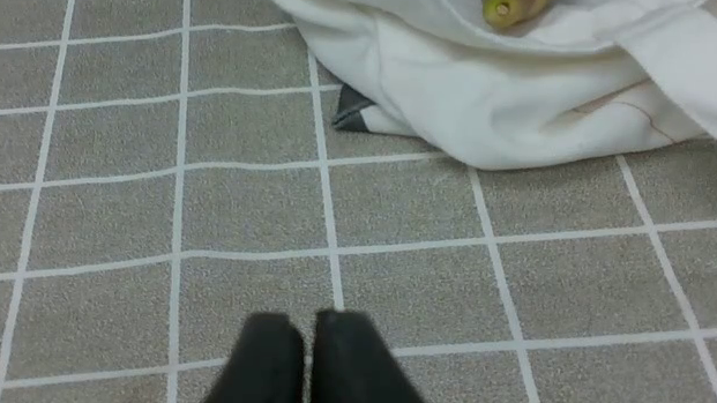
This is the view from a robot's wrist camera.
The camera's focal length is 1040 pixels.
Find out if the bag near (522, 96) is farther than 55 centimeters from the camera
No.
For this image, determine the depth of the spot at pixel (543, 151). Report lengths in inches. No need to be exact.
12
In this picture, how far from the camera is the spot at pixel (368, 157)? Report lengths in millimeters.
335
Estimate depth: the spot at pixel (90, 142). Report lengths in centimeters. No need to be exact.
34
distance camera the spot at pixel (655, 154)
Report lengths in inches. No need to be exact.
13
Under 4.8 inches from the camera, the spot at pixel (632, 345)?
No.
